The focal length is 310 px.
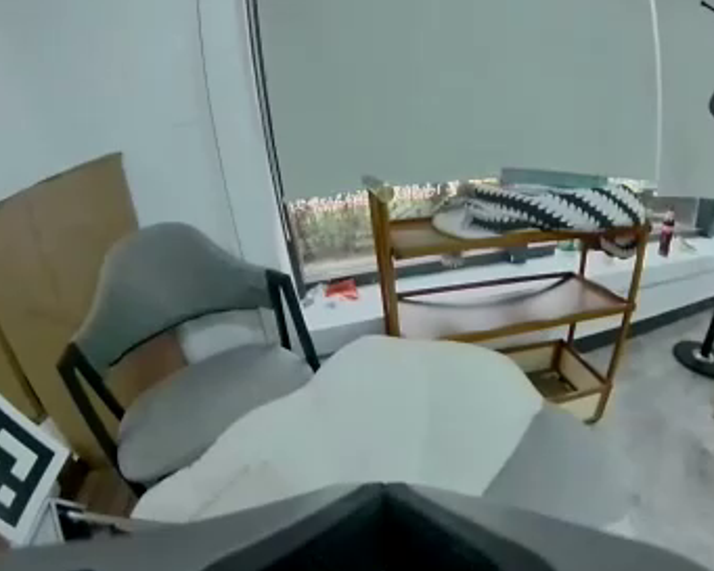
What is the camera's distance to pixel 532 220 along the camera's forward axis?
1.954 ft

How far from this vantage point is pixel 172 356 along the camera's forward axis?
88.4cm

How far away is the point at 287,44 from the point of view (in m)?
0.87

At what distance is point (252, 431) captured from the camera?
499 millimetres

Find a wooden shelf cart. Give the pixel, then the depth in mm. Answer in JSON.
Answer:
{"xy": [507, 285], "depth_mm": 940}

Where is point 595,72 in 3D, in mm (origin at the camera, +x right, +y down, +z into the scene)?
(948, -924, 1000)

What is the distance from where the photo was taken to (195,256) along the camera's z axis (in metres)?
0.81

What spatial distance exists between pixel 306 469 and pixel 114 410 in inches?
19.65

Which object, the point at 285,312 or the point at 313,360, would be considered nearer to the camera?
the point at 313,360

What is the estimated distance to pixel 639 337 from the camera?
1255mm

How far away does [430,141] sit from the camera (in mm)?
1028

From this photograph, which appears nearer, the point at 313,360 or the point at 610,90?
the point at 313,360

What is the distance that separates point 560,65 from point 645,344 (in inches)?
52.76

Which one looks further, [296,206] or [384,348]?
[296,206]

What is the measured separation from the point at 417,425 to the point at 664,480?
903 millimetres

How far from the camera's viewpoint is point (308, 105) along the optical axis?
942mm

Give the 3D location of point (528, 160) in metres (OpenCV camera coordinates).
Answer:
(0.643, -0.498, 1.094)

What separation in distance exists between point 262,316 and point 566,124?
1336mm
